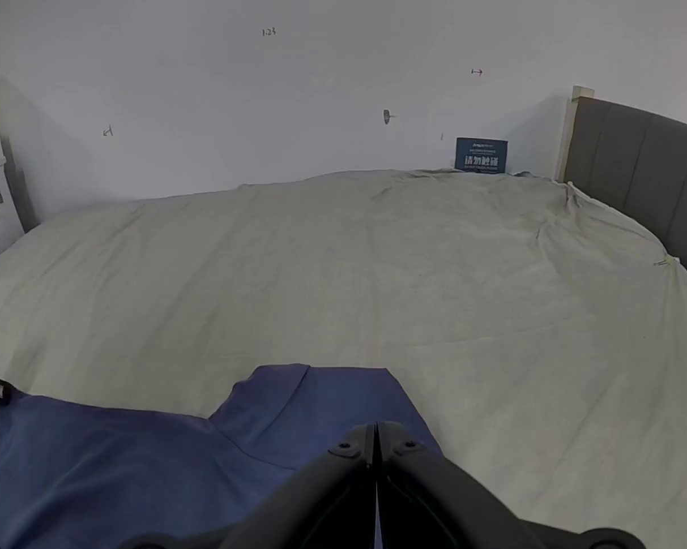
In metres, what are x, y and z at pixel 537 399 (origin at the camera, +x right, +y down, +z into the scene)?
(0.198, 0.130, 0.275)

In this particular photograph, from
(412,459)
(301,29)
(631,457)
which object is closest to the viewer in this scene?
(412,459)

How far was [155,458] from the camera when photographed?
0.254m

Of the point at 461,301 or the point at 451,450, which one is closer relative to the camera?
the point at 451,450

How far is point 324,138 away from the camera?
939 mm

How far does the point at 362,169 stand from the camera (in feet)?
3.240

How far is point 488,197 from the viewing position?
711 mm

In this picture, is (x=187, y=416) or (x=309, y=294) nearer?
(x=187, y=416)

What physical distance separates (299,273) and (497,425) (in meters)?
0.353

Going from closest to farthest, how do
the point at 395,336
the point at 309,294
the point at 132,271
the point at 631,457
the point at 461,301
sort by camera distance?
the point at 631,457 → the point at 395,336 → the point at 461,301 → the point at 309,294 → the point at 132,271

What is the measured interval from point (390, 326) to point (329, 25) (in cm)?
86.3

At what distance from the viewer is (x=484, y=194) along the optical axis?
735mm

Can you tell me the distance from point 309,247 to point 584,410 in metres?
0.480

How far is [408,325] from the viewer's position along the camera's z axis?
388mm

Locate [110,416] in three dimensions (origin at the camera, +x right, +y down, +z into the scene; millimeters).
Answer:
(-274, 158, 288)

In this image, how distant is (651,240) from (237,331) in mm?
771

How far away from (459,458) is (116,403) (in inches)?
15.06

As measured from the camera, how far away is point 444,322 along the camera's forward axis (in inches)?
15.16

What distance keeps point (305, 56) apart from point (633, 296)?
0.983m

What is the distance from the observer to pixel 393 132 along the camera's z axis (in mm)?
919

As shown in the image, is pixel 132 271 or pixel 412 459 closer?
pixel 412 459

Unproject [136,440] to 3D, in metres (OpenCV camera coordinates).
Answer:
(-0.225, 0.169, 0.268)

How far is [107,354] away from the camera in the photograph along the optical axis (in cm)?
37.1
